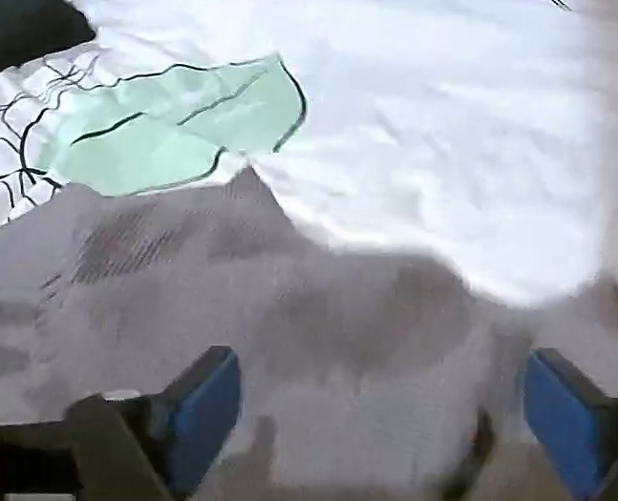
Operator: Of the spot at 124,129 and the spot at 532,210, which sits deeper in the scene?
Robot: The spot at 124,129
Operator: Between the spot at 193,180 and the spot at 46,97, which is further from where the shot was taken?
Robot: The spot at 46,97
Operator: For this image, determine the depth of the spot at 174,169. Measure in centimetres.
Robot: 48.7 cm
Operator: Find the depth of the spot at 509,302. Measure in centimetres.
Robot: 34.5 cm
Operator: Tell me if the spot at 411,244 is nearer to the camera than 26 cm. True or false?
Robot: False
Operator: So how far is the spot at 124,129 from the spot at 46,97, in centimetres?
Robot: 14.5 cm
